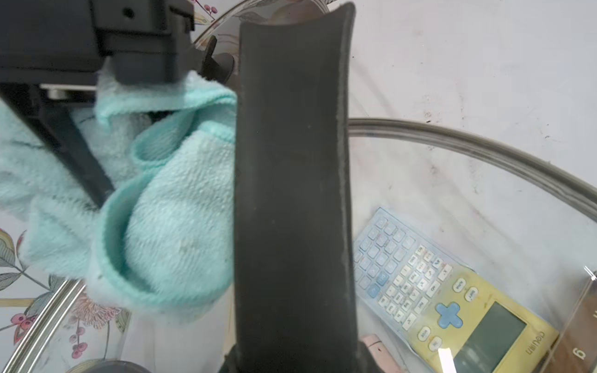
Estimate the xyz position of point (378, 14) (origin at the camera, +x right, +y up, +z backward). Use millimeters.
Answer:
(115, 232, -444)

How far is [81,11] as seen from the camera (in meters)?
0.084

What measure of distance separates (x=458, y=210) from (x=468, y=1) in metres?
0.254

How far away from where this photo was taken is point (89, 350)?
456 millimetres

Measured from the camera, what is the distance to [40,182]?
14.0 centimetres

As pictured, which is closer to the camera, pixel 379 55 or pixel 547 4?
pixel 547 4

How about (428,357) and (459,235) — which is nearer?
(428,357)

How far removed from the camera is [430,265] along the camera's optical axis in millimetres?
272

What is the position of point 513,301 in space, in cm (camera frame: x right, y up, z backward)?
(16.2, -8.1, -23.4)

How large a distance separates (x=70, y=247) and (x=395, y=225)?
0.254 metres

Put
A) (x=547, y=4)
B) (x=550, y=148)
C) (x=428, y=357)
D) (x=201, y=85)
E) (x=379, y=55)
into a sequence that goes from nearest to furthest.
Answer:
(x=201, y=85) → (x=428, y=357) → (x=550, y=148) → (x=547, y=4) → (x=379, y=55)

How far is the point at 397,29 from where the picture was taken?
0.414 m

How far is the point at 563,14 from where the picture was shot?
1.019 ft

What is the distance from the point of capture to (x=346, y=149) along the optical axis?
3.31 inches

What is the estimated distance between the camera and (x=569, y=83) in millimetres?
283

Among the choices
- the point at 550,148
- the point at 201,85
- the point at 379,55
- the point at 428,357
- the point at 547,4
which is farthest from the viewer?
the point at 379,55

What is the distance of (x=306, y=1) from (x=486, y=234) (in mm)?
326

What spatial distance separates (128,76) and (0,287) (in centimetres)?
45.7

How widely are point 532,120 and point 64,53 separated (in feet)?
1.138

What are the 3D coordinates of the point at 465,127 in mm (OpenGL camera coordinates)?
(171, 56, -316)

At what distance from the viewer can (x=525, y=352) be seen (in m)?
0.217

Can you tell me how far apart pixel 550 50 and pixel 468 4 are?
0.376 feet

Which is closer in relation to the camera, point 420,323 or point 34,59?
point 34,59
